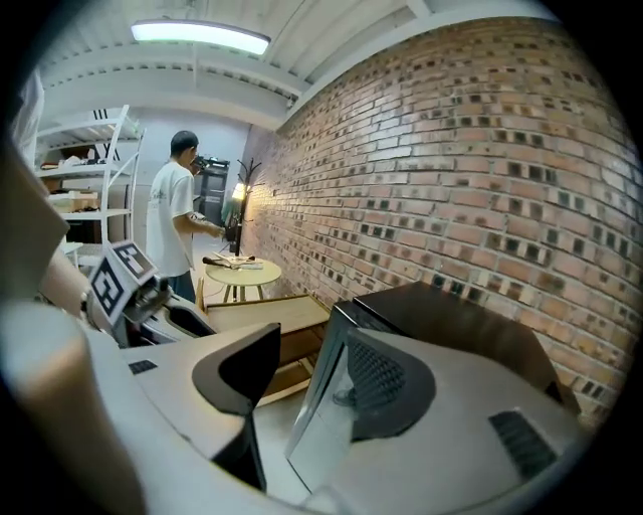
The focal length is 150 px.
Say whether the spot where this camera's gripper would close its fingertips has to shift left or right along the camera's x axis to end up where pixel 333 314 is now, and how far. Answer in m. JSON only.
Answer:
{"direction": "right", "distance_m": 0.029}

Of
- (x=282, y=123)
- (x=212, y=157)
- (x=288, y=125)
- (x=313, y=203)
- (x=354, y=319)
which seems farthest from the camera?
(x=212, y=157)

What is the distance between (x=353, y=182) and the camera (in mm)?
782

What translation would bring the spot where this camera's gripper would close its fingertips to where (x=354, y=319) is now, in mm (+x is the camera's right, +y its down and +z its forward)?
(56, 41, 89)

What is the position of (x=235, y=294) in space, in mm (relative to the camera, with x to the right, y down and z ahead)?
(-1043, 539, 1733)

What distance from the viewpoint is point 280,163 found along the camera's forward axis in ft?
5.580

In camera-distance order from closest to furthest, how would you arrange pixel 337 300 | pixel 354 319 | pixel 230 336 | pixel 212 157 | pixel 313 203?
pixel 230 336, pixel 354 319, pixel 337 300, pixel 313 203, pixel 212 157

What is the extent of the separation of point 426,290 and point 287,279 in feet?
3.931

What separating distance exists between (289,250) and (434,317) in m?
1.264

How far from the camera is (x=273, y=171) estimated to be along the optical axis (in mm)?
1889

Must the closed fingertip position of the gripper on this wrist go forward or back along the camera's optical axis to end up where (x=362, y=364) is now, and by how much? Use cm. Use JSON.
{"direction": "back", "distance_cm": 2.9}

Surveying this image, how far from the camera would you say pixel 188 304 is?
0.651ft

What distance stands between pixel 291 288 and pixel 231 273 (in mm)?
542

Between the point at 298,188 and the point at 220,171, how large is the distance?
4543mm

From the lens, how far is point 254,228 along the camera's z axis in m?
2.551

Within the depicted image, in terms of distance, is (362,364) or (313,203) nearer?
(362,364)

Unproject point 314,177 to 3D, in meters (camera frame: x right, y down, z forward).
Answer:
(-0.027, -0.560, 1.084)

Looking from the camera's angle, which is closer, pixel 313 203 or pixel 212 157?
pixel 313 203

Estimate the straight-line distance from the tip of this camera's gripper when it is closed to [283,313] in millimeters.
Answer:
735

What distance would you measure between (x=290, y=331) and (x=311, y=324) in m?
0.122

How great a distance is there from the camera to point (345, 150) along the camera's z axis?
0.830 metres

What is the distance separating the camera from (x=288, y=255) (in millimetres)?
1394

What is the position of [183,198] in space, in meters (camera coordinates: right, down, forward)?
(-0.841, -0.328, 0.729)

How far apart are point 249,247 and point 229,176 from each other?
123.66 inches

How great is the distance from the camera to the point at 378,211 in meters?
0.661

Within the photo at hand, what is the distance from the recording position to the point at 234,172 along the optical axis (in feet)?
13.983

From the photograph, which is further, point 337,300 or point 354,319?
point 337,300
